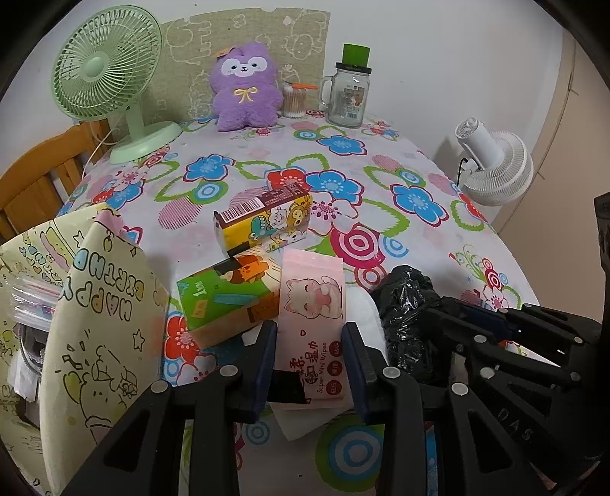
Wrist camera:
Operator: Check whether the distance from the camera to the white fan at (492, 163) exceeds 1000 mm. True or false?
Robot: false
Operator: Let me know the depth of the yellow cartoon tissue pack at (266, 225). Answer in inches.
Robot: 6.6
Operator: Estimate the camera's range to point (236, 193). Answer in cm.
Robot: 25.1
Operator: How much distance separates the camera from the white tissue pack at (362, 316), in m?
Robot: 0.146
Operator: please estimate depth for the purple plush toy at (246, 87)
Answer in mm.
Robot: 331
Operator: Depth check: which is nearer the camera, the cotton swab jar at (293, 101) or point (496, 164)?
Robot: cotton swab jar at (293, 101)
